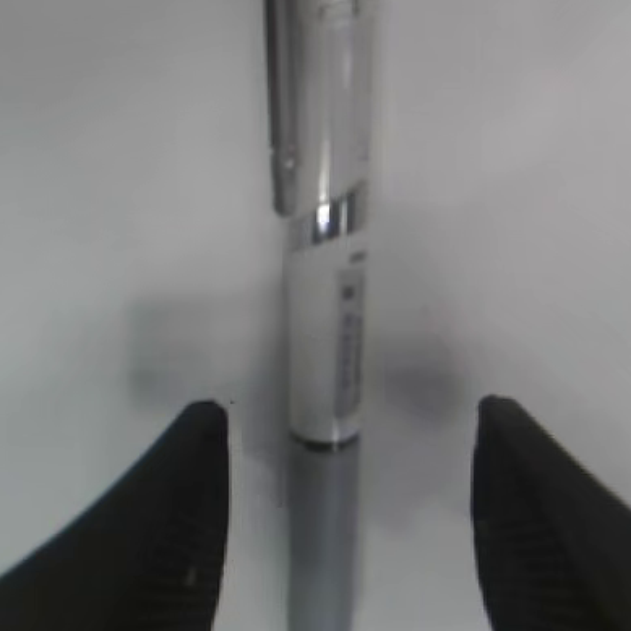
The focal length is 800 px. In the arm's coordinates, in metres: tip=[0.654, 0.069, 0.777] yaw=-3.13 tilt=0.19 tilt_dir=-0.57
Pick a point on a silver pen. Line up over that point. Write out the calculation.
Silver pen: pixel (320, 291)
Going straight down, the gripper lands at: (356, 434)
Offset right in the picture ~ -0.006 m
Offset up in the picture ~ 0.024 m
Picture right, in the arm's axes = (cos(yaw), sin(yaw)) = (cos(-3.13), sin(-3.13)) = (-1.000, -0.012)
Picture up, in the arm's axes = (-sin(yaw), cos(yaw)) = (0.012, -1.000)
Move = offset right * picture right + offset up * picture up = -0.006 * (-1.000, -0.012) + 0.024 * (0.012, -1.000) = (0.006, -0.024) m
Target = tip + move = (0.654, 0.069) + (0.006, -0.024) = (0.660, 0.045) m
Length of the move = sqrt(0.006**2 + (-0.024)**2) = 0.025 m
Lined up already (within 0.02 m)? 0.025 >= 0.02, so no
